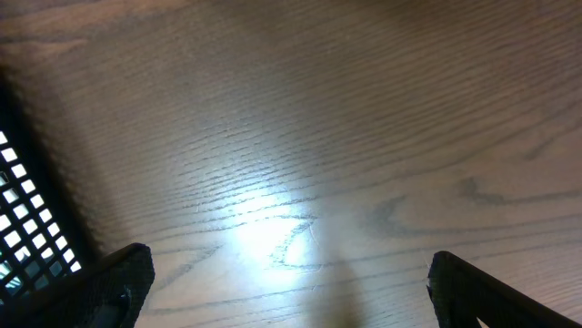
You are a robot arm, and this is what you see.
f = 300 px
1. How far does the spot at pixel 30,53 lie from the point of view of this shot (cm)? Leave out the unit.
20.3
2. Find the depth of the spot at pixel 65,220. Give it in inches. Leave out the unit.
9.2
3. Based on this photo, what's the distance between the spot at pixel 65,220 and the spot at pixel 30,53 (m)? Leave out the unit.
0.127
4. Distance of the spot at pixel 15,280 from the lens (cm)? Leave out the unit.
18.5
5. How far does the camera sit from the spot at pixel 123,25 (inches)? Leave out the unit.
7.8
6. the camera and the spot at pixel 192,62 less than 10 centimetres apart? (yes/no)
No
